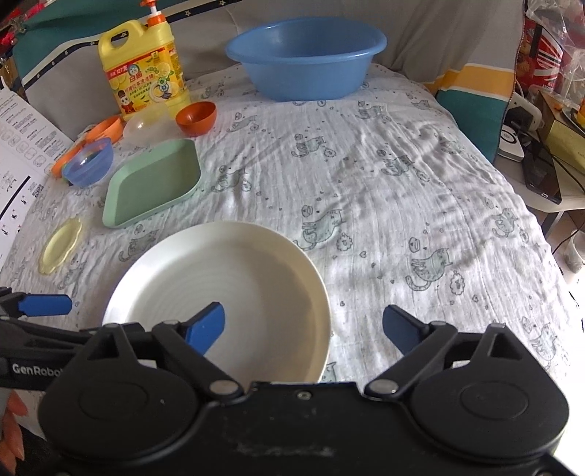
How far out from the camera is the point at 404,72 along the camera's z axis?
49.6cm

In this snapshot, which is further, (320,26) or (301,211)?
(320,26)

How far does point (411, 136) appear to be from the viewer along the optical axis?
32.4 cm

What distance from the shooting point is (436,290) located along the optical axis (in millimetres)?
191

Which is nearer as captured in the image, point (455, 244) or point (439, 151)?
point (455, 244)

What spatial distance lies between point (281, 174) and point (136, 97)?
1.197ft

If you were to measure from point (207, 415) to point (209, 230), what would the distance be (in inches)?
7.85

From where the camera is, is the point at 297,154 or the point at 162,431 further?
the point at 297,154

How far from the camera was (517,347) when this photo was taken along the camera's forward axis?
63 mm

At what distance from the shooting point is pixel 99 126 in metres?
0.44

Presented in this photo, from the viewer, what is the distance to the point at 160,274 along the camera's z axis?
0.22m

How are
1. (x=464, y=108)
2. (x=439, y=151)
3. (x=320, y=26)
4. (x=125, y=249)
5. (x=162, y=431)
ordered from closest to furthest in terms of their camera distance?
1. (x=162, y=431)
2. (x=125, y=249)
3. (x=439, y=151)
4. (x=464, y=108)
5. (x=320, y=26)

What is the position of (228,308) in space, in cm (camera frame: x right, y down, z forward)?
(-5.7, 5.1, 19.9)

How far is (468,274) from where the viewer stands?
0.20 meters

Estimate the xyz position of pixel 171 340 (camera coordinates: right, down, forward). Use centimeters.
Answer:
(-4.1, 3.1, 7.4)

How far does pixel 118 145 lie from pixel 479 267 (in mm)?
586

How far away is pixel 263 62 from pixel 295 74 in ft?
0.17

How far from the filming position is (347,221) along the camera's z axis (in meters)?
0.24

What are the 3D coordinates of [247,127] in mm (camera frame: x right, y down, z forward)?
(-83, -170, 375)

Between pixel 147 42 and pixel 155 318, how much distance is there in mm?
444

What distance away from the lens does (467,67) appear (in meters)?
0.36

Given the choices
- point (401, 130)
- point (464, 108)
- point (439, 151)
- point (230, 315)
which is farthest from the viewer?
point (464, 108)

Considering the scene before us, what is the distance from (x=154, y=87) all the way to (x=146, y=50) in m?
0.08
